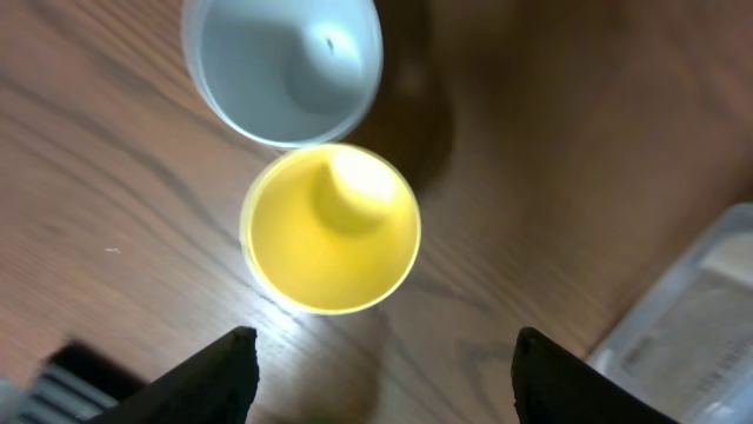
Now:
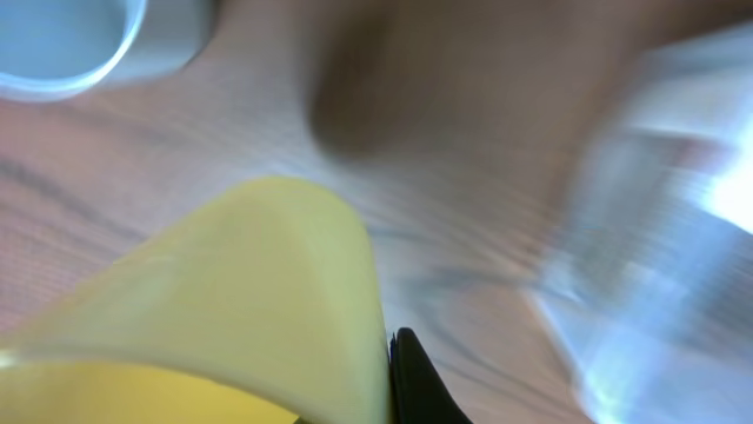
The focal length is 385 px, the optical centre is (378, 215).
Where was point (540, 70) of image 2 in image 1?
[673, 203]
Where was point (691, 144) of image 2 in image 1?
out of view
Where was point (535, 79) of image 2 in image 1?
[666, 209]
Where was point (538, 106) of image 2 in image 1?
[660, 234]
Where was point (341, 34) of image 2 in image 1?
[507, 122]
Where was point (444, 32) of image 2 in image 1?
[598, 146]
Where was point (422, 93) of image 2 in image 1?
[560, 193]
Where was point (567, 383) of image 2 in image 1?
out of view
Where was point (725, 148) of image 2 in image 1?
out of view
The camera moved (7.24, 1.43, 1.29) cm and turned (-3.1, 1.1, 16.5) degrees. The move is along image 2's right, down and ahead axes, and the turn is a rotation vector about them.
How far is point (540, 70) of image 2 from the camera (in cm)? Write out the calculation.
Same point in image 1: (673, 203)
Lens distortion: small
Without the rotation = (673, 203) rotated by (3.1, -1.1, -16.5) degrees = (646, 101)
Parallax in x = 646 − 540 = 106 px
Pixels from centre = 646 − 378 = 268 px
Depth = (focal length × move right − pixels from centre × move ahead) ÷ parallax = (385 × 7.24 − 268 × 1.29) ÷ 106 = (2787.4 − 345.72) ÷ 106 = 2441.68 ÷ 106 = 23.0 cm
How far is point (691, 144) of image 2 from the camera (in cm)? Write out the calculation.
Same point in image 1: out of view, so can't triangulate
Estimated depth ≈ 24.4 cm
